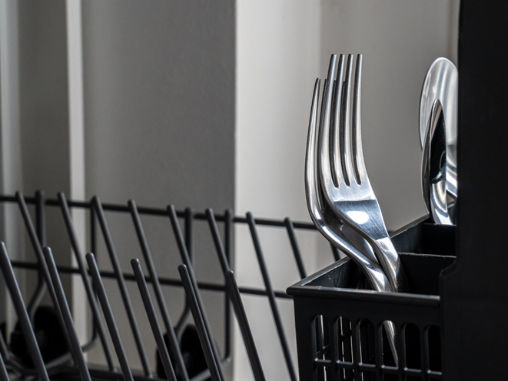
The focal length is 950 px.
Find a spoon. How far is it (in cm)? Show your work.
Location: (448, 99)
Endpoints: (437, 59), (453, 198)
Size in the image = √((453 − 437)² + (198 − 59)²) = 140 px
Real size ≈ 6.5 cm
Distance = focal length × real size ÷ size in the image = 950 × 6.5 ÷ 140 = 44.1 cm
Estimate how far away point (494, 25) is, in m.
0.260
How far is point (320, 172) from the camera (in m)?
0.337
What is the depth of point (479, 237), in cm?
26.4
